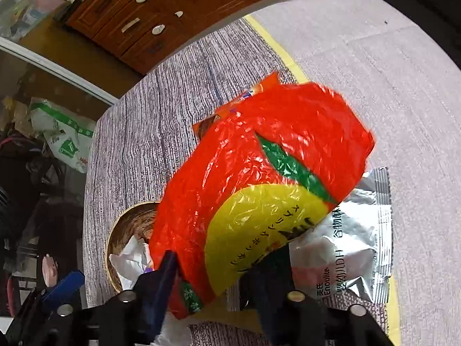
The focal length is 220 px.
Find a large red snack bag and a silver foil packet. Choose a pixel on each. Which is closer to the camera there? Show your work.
Large red snack bag: at (264, 173), depth ≈ 10.1 cm
Silver foil packet: at (351, 243), depth ≈ 12.7 cm
Compare the depths: 10.1 < 12.7
Closer: large red snack bag
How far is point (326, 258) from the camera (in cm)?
13.4
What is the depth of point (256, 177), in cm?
10.1
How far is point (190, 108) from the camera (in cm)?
23.4
